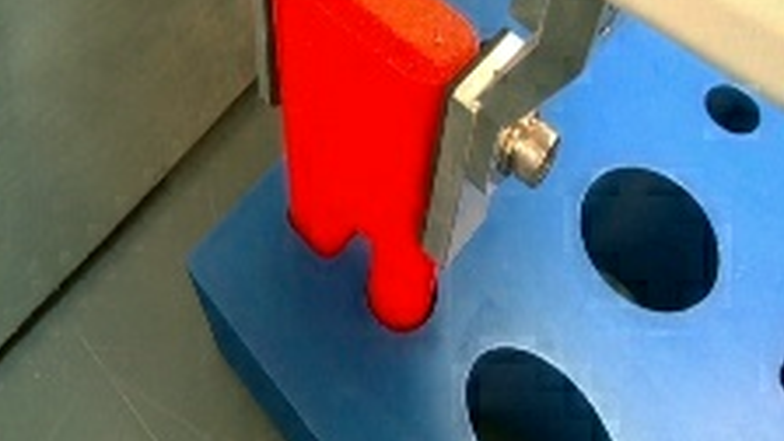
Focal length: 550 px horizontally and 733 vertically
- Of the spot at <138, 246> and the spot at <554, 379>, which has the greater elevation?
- Of the spot at <138, 246> and the spot at <554, 379>, the spot at <554, 379> is higher.
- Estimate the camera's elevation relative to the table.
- The lens's height over the table is 20.7 cm.
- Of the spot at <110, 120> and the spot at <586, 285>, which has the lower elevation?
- Of the spot at <110, 120> and the spot at <586, 285>, the spot at <110, 120> is lower.
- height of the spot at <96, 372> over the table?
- Relative to the table, the height of the spot at <96, 372> is 0.0 cm.
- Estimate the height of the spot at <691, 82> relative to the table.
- Measured up from the table, the spot at <691, 82> is at 5.3 cm.
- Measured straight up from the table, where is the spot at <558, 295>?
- Relative to the table, the height of the spot at <558, 295> is 5.1 cm.
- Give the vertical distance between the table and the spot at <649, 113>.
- The spot at <649, 113> is 5.2 cm above the table.
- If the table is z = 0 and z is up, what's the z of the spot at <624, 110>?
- The spot at <624, 110> is 5.2 cm above the table.
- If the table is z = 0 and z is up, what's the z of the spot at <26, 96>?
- The spot at <26, 96> is 5.1 cm above the table.
